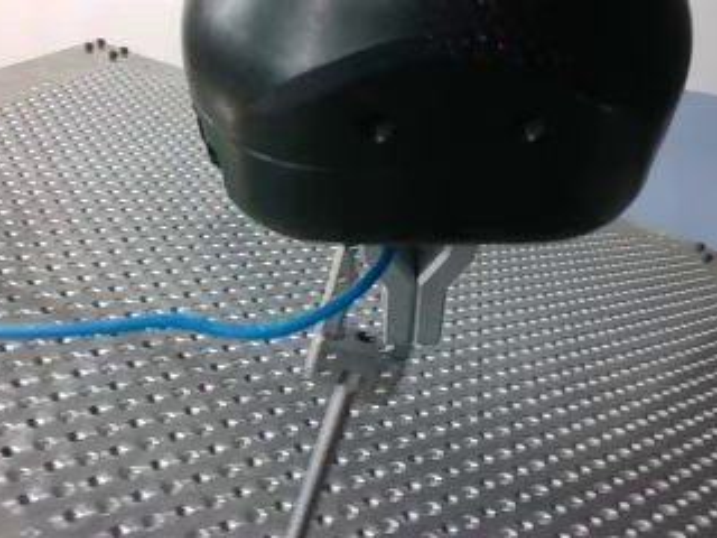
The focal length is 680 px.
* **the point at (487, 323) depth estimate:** 519 mm
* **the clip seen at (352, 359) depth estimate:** 224 mm
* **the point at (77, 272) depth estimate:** 428 mm
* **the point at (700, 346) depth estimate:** 593 mm
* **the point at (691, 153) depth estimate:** 1083 mm
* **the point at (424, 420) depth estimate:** 398 mm
